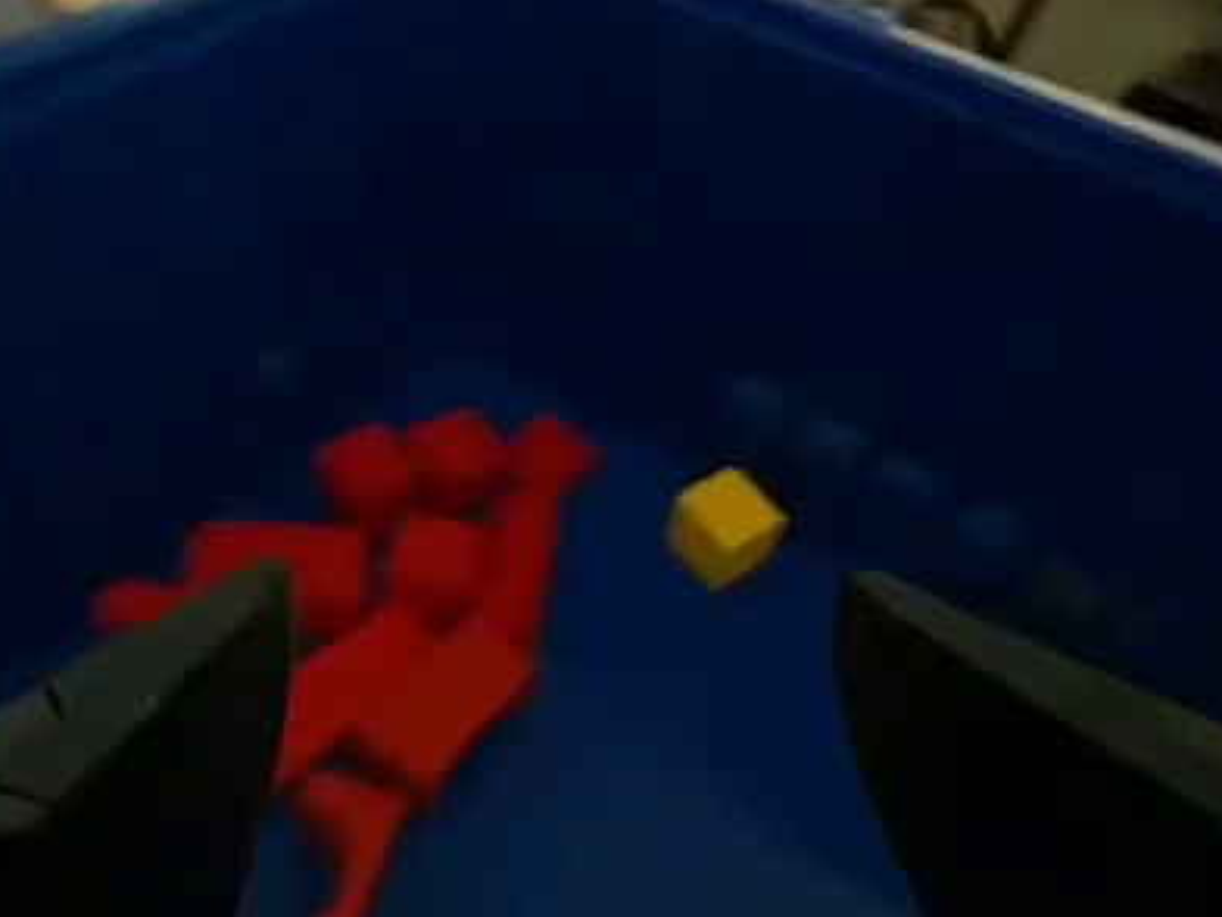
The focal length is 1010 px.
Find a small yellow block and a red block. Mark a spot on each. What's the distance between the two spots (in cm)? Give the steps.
Small yellow block: pixel (724, 528), depth ~ 39.0 cm
Red block: pixel (356, 463), depth ~ 39.6 cm
Gap in the image plane ~ 14.5 cm
Depth gap = 39.6 - 39.0 = 0.6 cm
Straight-line distance = sqrt(gap in the image plane**2 + depth gap**2) = sqrt(14.5**2 + 0.6**2) = 14.5 cm
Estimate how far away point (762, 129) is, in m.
0.34
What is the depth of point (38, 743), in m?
0.07
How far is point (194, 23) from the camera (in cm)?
27.8
